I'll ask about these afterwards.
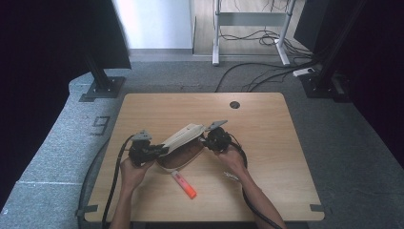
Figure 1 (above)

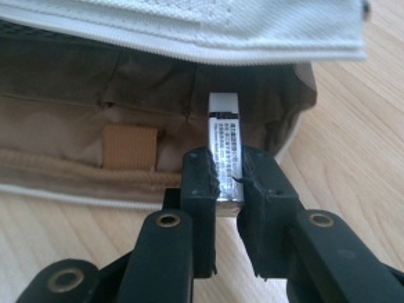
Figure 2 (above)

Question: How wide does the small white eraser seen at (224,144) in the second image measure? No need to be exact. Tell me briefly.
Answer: Something like 0.01m.

